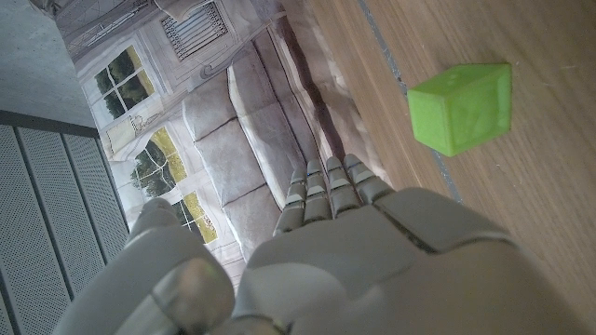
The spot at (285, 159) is 0.235 m above the work surface.
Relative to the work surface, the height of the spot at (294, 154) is 0.208 m.
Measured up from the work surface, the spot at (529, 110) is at 0.000 m.
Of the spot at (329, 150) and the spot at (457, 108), the spot at (329, 150) is higher.
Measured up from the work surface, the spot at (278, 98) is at 0.190 m.
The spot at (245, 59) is 0.230 m above the work surface.
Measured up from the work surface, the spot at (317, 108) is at 0.100 m.
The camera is 0.168 m above the work surface.
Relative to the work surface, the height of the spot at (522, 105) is 0.000 m.
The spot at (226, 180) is 0.408 m above the work surface.
